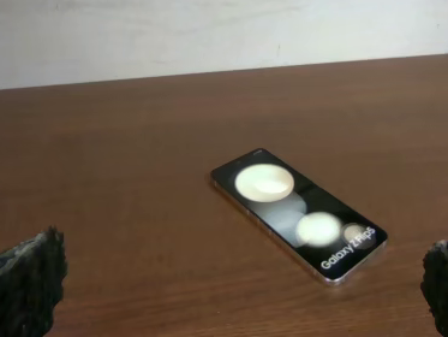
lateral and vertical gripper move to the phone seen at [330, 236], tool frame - Right by 6.4 centimetres / down by 15.0 centimetres.
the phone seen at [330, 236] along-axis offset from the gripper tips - 17.1 centimetres.
